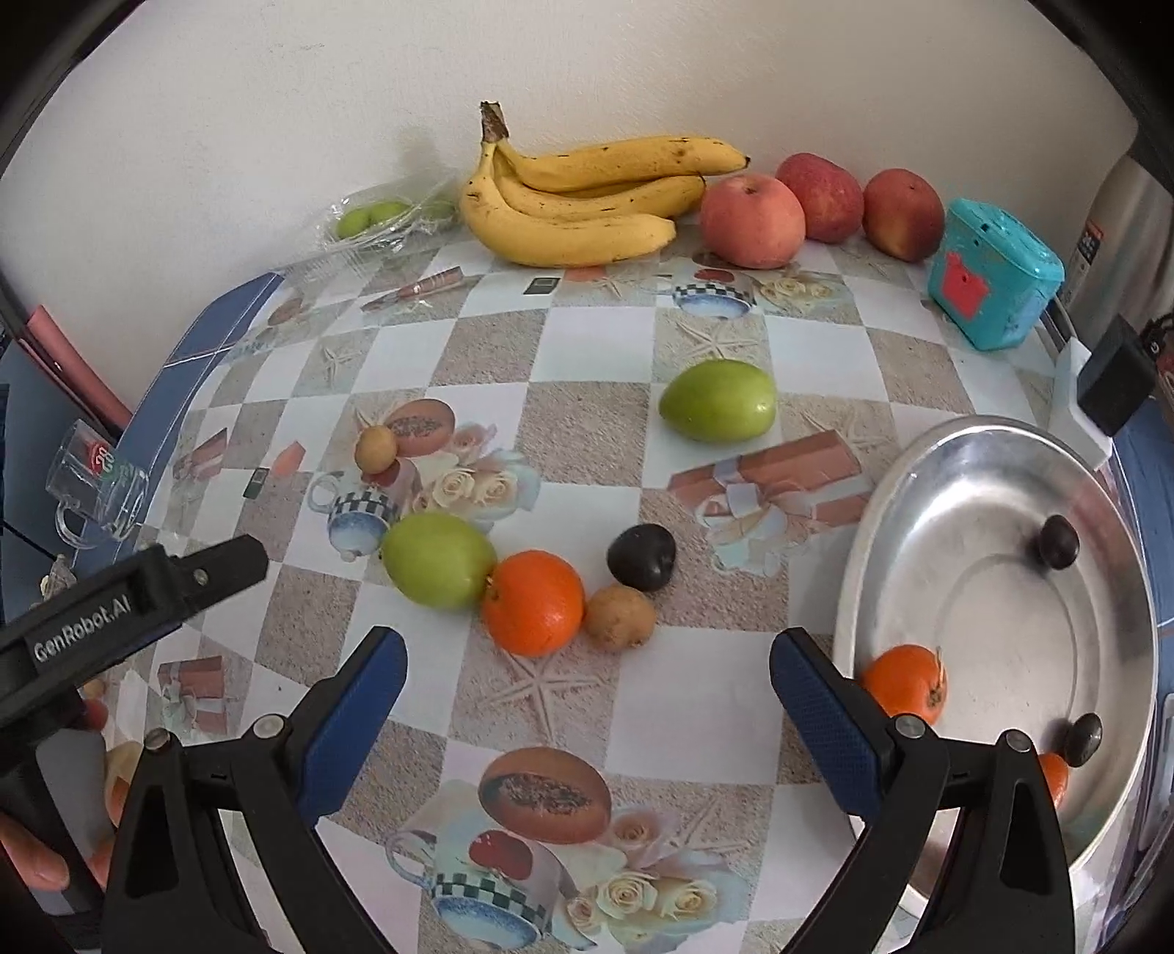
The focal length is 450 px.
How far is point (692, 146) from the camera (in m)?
0.243
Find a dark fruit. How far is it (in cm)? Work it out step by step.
Location: (642, 558)
Opposite edges: (610, 544), (674, 566)
Size in the image = √((674 - 610)² + (566 - 544)²) = 68 px
Physical size ≈ 2.6 cm
Depth = focal length · physical size / size in the image = 450 · 2.6 / 68 = 17.2 cm
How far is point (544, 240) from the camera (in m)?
0.269
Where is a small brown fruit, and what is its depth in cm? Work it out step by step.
Location: (621, 617)
Opposite edges: (586, 610), (654, 627)
Size in the image = √((654 - 586)² + (627 - 610)²) = 70 px
Physical size ≈ 2.5 cm
Depth = focal length · physical size / size in the image = 450 · 2.5 / 70 = 16.1 cm
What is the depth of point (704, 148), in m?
0.242
